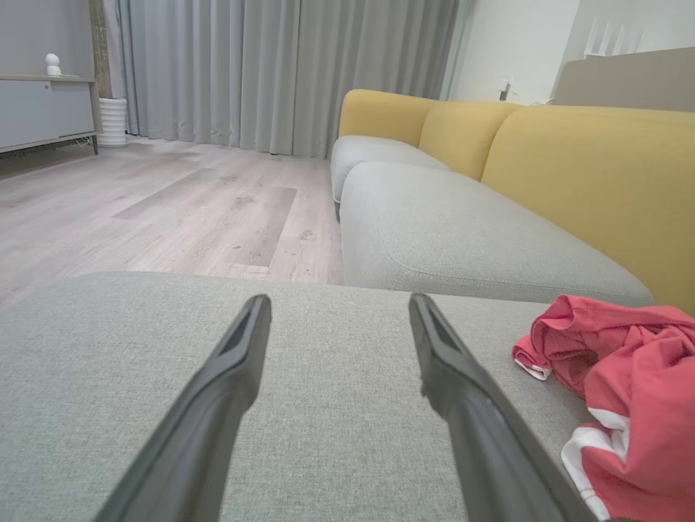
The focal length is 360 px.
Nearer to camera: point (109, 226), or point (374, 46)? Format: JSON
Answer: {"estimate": "point (109, 226)"}
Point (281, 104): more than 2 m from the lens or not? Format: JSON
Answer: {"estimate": true}
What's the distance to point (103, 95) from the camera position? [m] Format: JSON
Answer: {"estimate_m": 2.71}
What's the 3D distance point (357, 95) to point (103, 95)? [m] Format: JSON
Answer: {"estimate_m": 1.98}
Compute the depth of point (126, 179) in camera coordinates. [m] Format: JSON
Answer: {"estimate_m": 2.04}
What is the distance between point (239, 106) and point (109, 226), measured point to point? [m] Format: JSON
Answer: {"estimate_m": 2.46}
